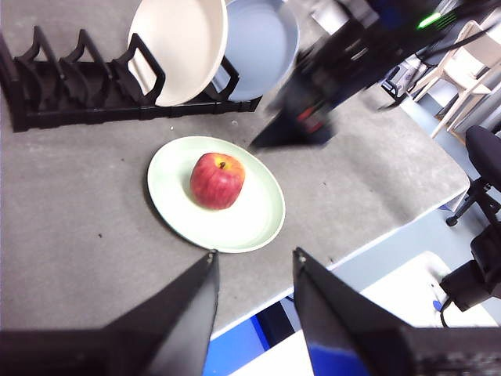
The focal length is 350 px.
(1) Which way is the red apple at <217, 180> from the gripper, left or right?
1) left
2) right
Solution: 1
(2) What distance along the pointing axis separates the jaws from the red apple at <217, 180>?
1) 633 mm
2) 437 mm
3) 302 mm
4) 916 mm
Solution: 3
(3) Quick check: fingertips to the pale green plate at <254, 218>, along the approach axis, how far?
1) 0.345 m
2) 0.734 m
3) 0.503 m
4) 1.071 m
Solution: 1
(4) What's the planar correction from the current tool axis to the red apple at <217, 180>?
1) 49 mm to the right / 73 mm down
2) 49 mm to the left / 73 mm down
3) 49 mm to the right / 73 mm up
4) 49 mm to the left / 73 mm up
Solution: 2
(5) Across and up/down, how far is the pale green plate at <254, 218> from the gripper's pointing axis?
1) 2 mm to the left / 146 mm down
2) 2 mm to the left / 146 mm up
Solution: 1
